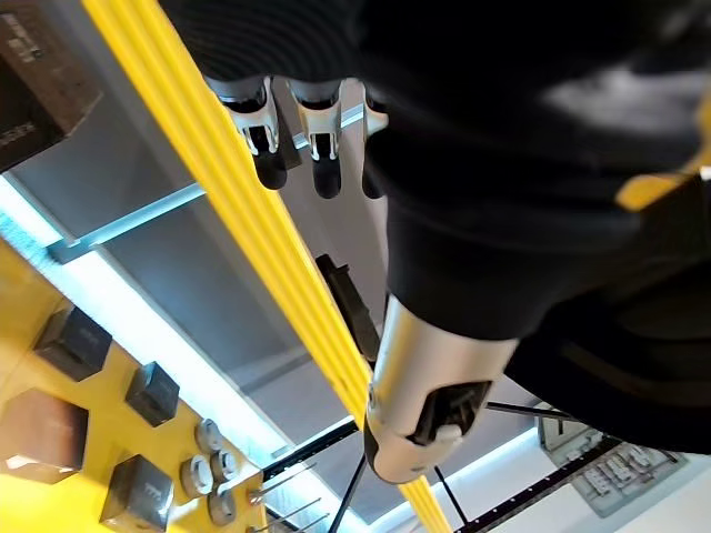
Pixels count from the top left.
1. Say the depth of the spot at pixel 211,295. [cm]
about 108.5 centimeters
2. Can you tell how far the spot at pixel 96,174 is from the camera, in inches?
about 34.1 inches
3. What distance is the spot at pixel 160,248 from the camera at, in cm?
about 98.5 centimeters
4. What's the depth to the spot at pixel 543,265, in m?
about 0.065 meters
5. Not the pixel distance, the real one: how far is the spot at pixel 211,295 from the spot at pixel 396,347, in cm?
about 110.9 centimeters
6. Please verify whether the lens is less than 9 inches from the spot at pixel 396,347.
yes
